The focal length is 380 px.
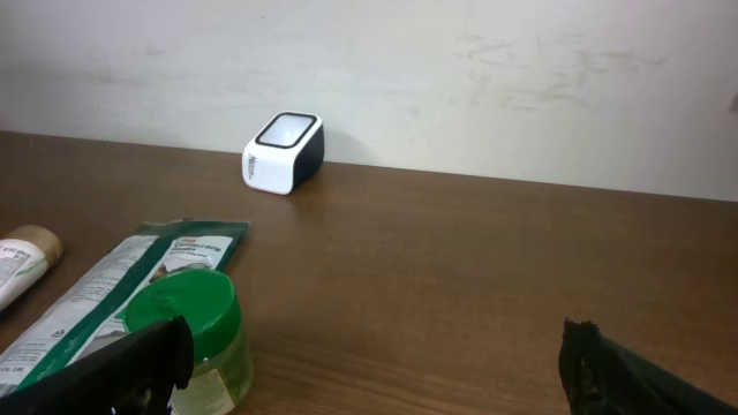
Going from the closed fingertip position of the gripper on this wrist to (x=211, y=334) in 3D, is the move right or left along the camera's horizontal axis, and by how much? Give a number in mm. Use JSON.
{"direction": "left", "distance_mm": 91}

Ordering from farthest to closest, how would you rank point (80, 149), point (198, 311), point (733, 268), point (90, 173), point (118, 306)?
1. point (80, 149)
2. point (90, 173)
3. point (733, 268)
4. point (118, 306)
5. point (198, 311)

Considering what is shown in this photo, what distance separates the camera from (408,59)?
555mm

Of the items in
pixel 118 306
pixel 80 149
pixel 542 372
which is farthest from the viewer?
pixel 80 149

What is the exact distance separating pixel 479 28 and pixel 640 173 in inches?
12.68

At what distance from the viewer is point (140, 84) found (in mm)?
683

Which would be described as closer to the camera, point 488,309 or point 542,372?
point 542,372

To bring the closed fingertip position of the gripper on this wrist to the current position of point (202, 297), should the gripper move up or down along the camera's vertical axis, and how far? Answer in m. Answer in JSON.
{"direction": "down", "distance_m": 0.024}

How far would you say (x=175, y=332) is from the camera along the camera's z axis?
0.094 metres

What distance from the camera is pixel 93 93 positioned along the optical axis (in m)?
0.717

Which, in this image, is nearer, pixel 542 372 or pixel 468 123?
pixel 542 372

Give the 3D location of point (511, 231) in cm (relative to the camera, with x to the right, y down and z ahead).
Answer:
(18.2, 3.1, 46.6)

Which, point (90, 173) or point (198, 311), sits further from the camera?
point (90, 173)

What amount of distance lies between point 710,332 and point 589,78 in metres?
0.342

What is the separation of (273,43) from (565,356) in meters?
0.612

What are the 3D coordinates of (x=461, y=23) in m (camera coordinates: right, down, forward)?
(0.133, -0.254, 0.517)

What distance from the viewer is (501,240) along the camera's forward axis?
44.8cm

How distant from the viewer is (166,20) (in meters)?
0.616

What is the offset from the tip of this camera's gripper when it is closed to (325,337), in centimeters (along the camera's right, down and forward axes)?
(-3.4, 7.6, 22.2)

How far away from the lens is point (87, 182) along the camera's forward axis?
0.582 meters

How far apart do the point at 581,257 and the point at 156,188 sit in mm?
587

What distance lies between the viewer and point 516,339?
31.4 cm

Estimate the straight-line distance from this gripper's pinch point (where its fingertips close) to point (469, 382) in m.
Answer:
0.222

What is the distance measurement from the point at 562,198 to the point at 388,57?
1.087 ft

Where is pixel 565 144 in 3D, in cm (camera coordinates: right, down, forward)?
(29.9, -9.2, 55.7)

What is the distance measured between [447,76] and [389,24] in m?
0.114

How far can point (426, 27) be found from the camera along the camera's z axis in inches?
20.86
